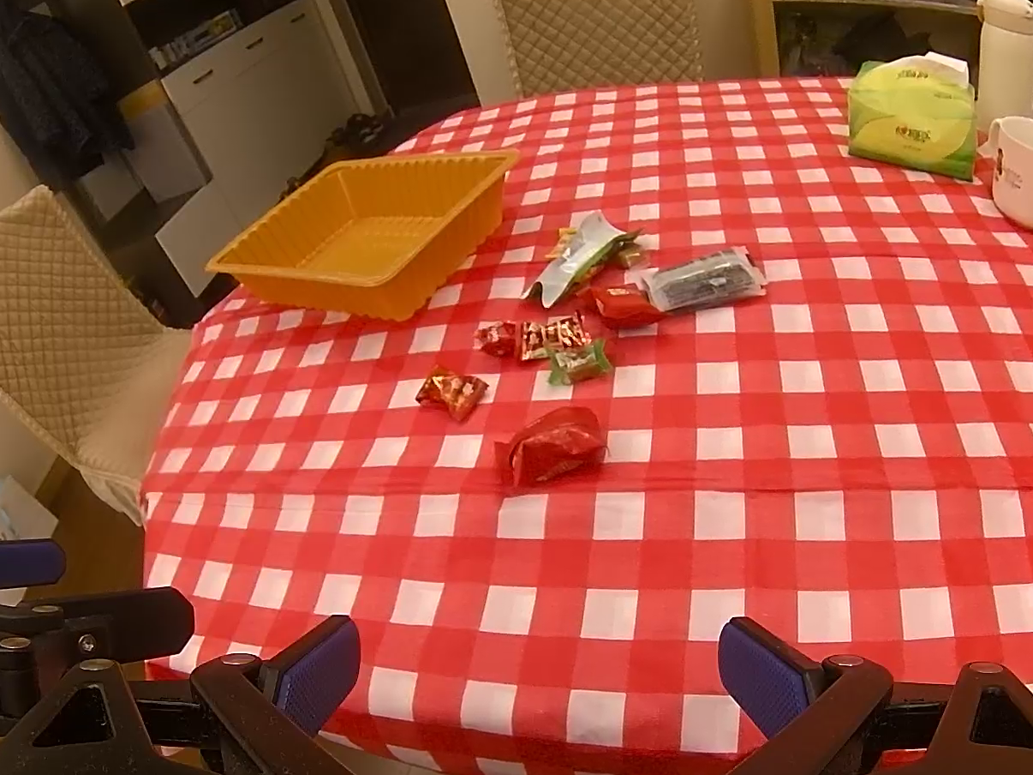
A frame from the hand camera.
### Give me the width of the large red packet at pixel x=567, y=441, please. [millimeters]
35 mm.

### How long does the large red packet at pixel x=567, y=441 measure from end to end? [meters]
0.064 m.

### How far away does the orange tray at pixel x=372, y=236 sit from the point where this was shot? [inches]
25.0 in.

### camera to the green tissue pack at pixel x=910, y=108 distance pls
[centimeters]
45.6 cm.

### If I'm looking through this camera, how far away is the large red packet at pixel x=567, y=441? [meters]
0.358 m.

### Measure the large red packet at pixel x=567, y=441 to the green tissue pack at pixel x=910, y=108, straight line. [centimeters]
47.2 cm.

